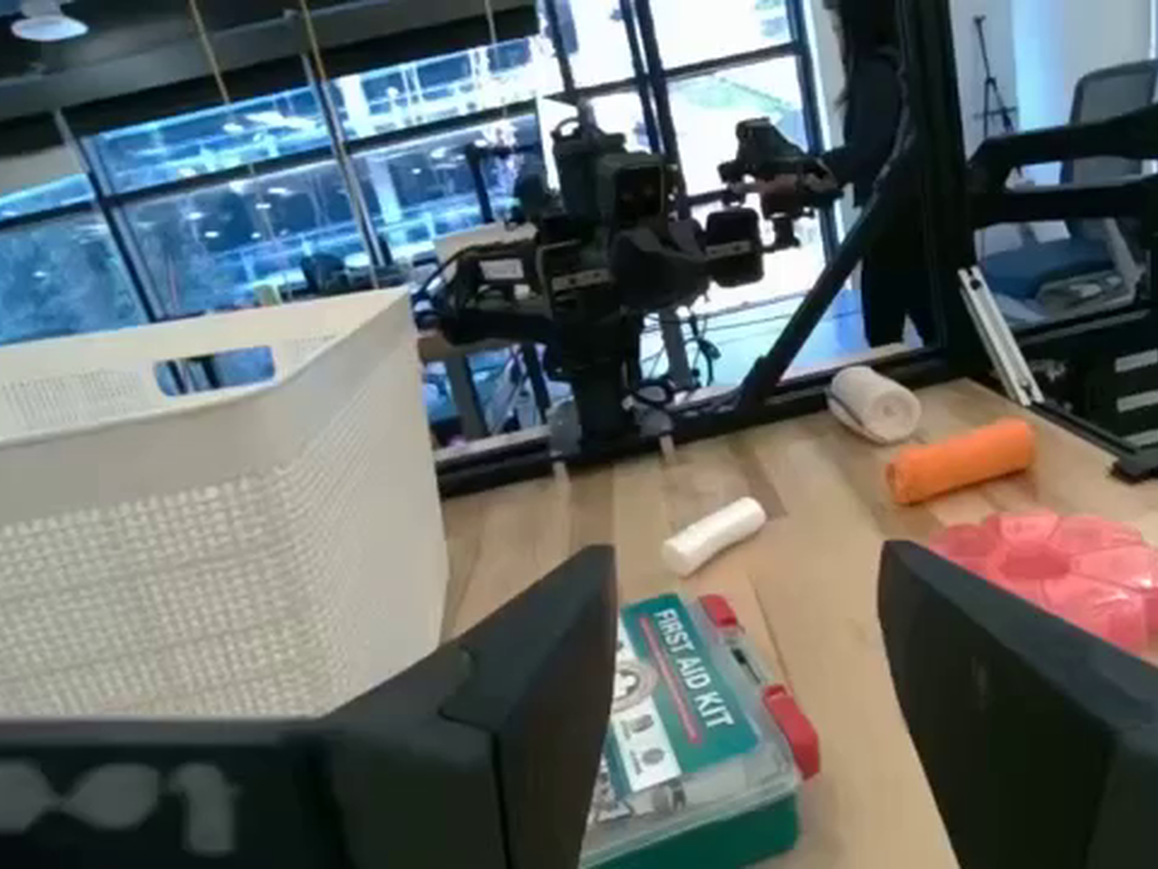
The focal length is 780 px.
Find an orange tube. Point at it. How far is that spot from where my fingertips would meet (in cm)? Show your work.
Where the fingertips would meet: at (755, 578), depth ≈ 11.0 cm
Orange tube: at (985, 455), depth ≈ 55.8 cm
Forward = object depth − fingertip depth = 55.8 − 11.0 = 44.8 cm
Right of the fingertips ≈ 20.7 cm
Down from the fingertips ≈ -0.9 cm
Total distance = √(forward² + right² + down²) = √(44.8² + 20.7² + (-0.9)²) = 49.4 cm
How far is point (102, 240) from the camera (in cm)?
407.2
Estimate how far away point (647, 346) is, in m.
0.803
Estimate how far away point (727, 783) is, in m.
0.283
